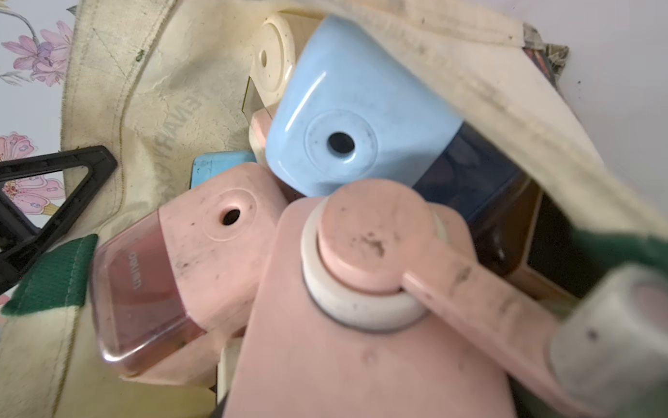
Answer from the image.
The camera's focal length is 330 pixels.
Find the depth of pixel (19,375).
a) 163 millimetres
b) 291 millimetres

a)

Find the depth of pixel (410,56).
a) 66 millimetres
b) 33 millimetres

a)

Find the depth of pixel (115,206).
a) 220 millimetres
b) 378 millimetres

a)

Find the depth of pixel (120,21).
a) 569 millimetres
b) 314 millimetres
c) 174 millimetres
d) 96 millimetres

c)

